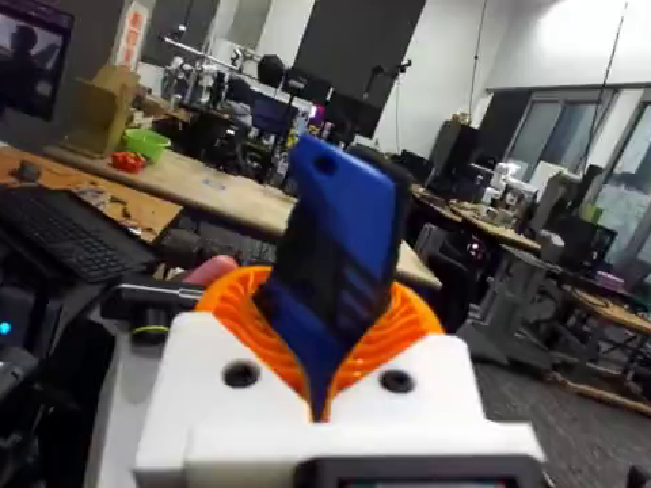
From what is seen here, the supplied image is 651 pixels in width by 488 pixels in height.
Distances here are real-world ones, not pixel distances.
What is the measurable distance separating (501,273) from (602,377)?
1.231m

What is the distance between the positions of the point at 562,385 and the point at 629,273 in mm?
1274

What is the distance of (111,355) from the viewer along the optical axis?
27.1 centimetres

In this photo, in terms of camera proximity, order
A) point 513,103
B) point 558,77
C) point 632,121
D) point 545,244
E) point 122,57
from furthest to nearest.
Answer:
point 513,103
point 558,77
point 632,121
point 545,244
point 122,57

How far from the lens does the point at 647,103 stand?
16.492 ft

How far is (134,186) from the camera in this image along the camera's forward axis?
2132 millimetres

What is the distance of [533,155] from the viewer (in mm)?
6213

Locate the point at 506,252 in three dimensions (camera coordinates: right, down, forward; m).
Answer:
(1.457, 0.071, 4.075)

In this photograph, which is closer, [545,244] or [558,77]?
[545,244]

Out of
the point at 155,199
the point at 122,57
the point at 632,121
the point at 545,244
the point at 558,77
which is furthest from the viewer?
the point at 558,77

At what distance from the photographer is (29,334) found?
1.159m

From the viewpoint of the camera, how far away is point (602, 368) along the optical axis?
4340 millimetres

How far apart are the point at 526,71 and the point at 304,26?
295.0 cm

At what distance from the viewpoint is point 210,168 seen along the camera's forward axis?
305.3 cm

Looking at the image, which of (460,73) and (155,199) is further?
(460,73)

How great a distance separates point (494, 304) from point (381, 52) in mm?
3697

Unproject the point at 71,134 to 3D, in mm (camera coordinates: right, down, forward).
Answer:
(-1185, -509, 2254)

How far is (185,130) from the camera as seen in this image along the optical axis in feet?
11.739

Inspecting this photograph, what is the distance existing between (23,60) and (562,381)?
3.983 m

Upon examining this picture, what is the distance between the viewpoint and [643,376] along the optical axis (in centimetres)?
421.4

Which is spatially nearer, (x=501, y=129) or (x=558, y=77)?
(x=558, y=77)

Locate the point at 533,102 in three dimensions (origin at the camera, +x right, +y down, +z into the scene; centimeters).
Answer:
(260.1, -178.0, 630.5)

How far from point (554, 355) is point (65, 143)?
3.828m
